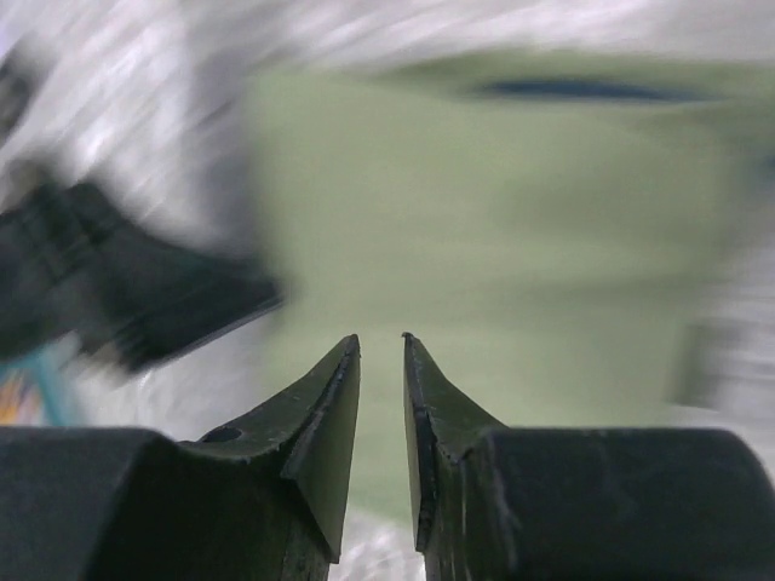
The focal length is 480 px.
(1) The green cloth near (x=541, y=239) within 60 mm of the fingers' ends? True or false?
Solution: False
